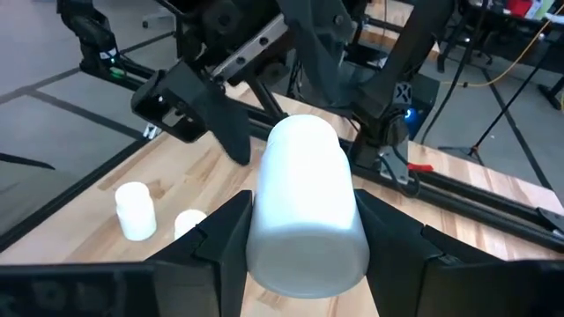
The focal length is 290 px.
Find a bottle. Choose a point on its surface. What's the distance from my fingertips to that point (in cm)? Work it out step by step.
Where the fingertips would meet: pixel (307, 206), depth ~ 10.9 cm
Bottle: pixel (308, 252), depth ~ 8.1 cm
Forward = object depth - fingertip depth = 8.1 - 10.9 = -2.8 cm
Right of the fingertips ~ -0.2 cm
Down from the fingertips ~ 0.8 cm
Distance = sqrt(forward**2 + right**2 + down**2) = sqrt((-2.8)**2 + (-0.2)**2 + 0.8**2) = 2.9 cm
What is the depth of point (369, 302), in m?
0.36
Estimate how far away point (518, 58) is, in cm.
345.8
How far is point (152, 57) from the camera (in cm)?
272.5
